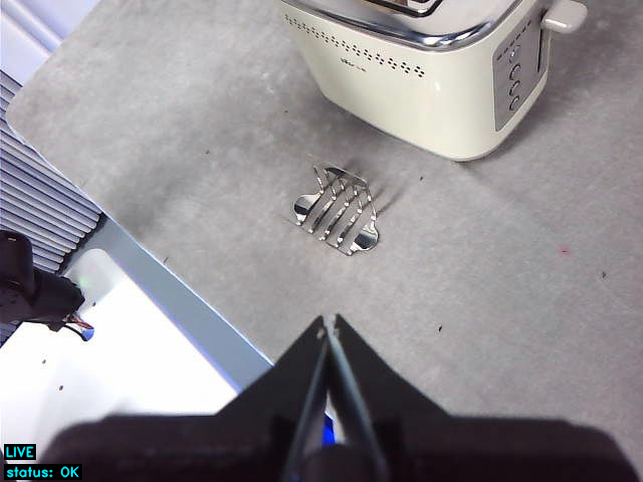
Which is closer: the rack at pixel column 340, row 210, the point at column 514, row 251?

the point at column 514, row 251

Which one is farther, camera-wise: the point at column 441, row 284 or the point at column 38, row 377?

the point at column 38, row 377

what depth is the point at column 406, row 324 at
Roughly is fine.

17 inches

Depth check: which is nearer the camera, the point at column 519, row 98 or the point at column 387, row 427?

the point at column 387, row 427

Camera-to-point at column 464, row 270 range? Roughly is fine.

17 inches

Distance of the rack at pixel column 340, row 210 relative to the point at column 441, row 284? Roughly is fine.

6 inches

